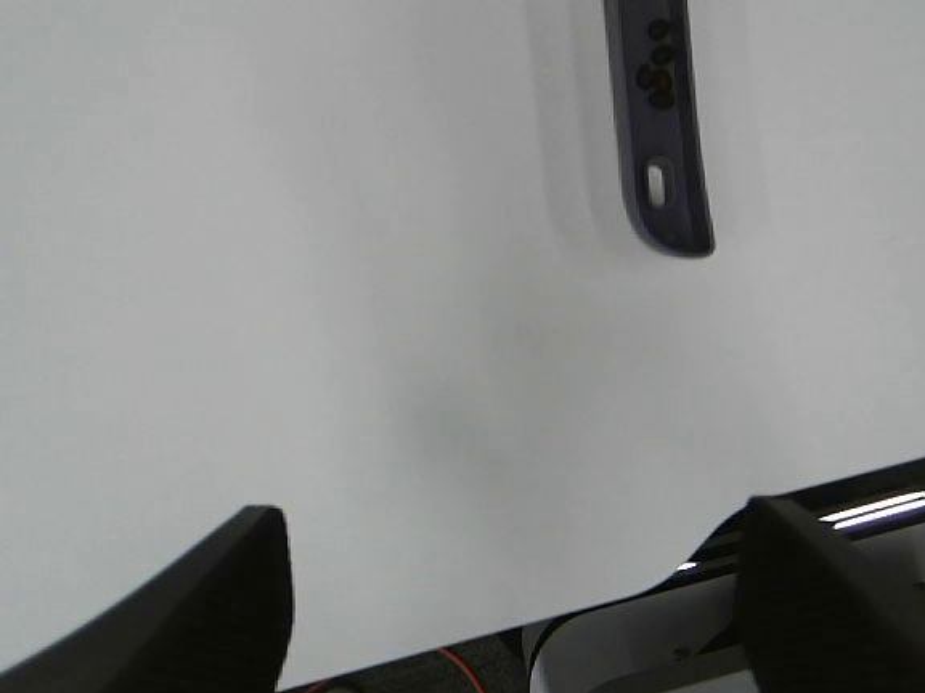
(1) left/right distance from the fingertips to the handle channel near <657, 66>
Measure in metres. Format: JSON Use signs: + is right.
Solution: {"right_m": 0.061}
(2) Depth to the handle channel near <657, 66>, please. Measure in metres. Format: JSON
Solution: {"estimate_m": 0.313}
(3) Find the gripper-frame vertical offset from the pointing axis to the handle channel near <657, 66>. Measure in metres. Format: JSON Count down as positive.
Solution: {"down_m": -0.066}
